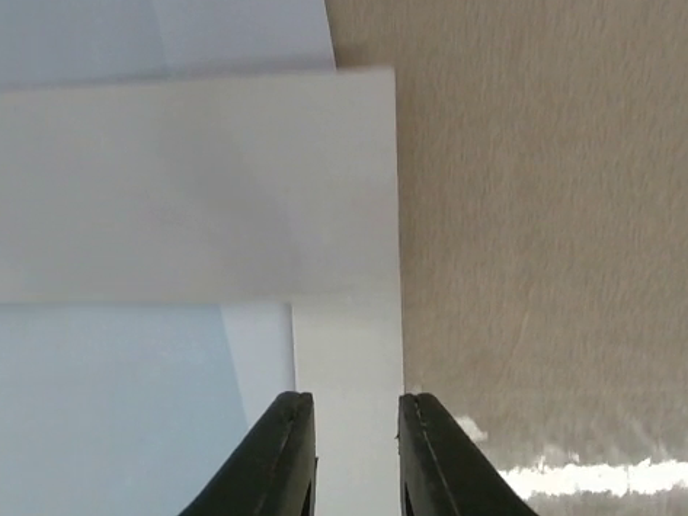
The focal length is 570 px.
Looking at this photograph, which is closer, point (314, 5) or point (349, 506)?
point (314, 5)

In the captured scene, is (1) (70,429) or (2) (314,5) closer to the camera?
(2) (314,5)

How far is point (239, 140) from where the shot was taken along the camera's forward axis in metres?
0.125

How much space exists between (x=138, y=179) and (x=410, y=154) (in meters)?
0.062

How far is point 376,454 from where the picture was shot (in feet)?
0.450

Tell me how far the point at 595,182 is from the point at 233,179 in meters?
0.080

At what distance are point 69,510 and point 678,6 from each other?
18.6 cm

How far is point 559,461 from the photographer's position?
0.136m

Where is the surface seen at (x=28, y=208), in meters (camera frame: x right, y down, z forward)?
(-0.074, -0.012, 0.132)

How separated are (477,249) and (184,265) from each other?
0.067 m

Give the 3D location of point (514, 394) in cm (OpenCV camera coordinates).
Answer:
(4.0, 3.2, 13.4)

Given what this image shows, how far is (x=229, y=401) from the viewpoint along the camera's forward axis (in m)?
0.138

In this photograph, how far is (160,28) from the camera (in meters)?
0.122

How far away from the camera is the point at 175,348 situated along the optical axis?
137 millimetres

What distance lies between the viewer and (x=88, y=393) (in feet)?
0.463

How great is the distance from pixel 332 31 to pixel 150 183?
53mm

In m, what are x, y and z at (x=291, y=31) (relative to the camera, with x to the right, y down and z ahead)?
(-0.011, -0.049, 0.120)

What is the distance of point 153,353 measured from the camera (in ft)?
0.451

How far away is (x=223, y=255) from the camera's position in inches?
5.12
